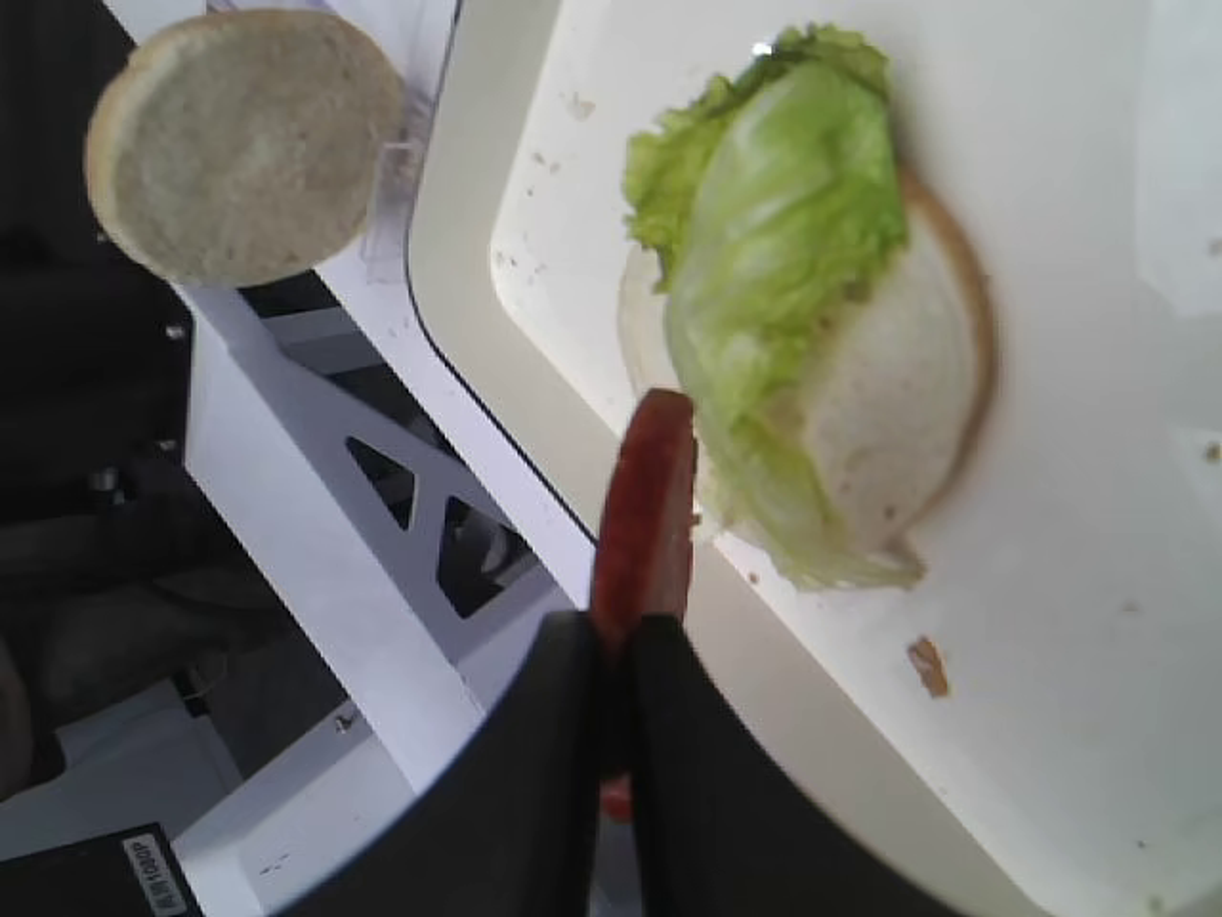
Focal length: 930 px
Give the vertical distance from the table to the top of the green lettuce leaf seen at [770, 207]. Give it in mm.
approx. 35 millimeters
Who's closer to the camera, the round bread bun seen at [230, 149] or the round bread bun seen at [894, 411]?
the round bread bun seen at [894, 411]
